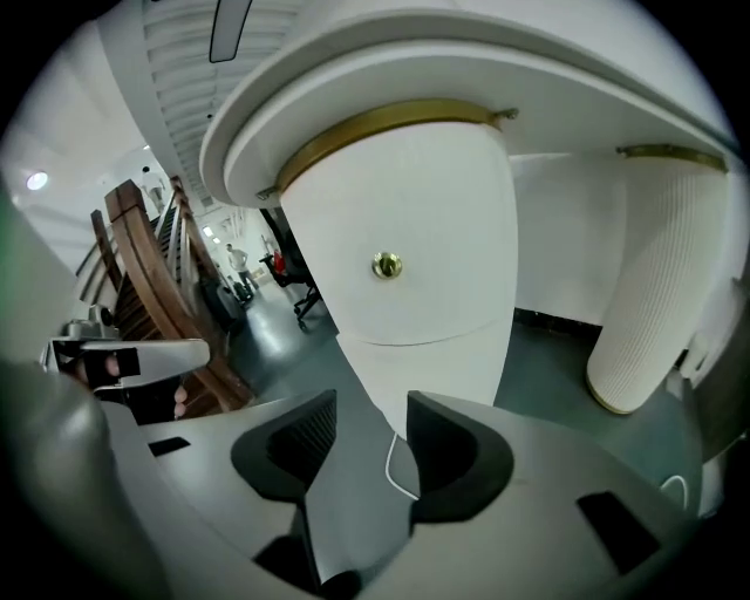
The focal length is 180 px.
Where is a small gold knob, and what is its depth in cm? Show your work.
Pixel: (387, 265)
Opposite edges: (372, 266), (401, 266)
Size in the image = 401 − 372 = 29 px
Real size ≈ 2.6 cm
Distance = focal length × real size ÷ size in the image = 180 × 2.6 ÷ 29 = 16.1 cm
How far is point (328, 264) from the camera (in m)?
0.196
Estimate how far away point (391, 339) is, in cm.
21.5
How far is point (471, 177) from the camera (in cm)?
12.7
